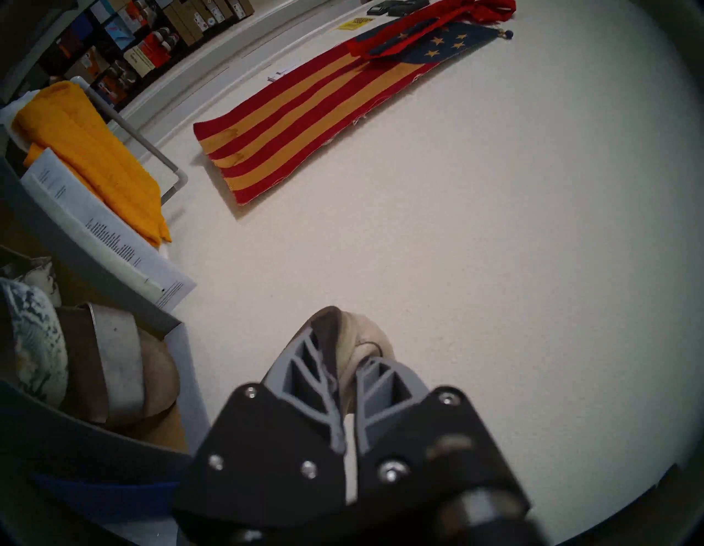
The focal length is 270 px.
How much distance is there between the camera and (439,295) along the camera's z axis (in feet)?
0.960

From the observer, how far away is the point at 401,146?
16.54 inches

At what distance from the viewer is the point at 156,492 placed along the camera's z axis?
13.0 cm

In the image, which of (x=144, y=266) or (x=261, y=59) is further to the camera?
(x=261, y=59)

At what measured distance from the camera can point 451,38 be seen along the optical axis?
1.787 ft

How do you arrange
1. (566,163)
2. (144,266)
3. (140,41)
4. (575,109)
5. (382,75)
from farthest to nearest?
(140,41) > (382,75) > (575,109) > (566,163) > (144,266)

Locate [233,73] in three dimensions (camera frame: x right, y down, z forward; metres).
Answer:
(-0.647, -1.091, 1.349)

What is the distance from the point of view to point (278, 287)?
364 millimetres

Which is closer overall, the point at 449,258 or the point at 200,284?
the point at 449,258

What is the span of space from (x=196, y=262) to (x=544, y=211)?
20.48 inches

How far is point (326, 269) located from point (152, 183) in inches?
12.46

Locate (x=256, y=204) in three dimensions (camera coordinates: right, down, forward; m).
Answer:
(-0.160, -0.109, 0.460)

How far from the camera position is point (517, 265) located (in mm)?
280

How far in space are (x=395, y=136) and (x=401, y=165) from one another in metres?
0.071

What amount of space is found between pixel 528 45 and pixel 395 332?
0.680 metres

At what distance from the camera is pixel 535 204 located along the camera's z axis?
1.002ft

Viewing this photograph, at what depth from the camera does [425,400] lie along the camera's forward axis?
0.245 ft

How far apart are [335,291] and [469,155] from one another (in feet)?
0.898

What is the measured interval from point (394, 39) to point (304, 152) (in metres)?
0.416

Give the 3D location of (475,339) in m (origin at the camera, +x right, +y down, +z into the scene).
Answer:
(0.128, 0.072, 0.260)

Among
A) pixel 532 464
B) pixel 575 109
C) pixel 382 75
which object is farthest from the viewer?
pixel 382 75

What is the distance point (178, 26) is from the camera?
3.999ft

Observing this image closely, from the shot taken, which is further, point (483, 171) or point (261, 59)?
point (261, 59)
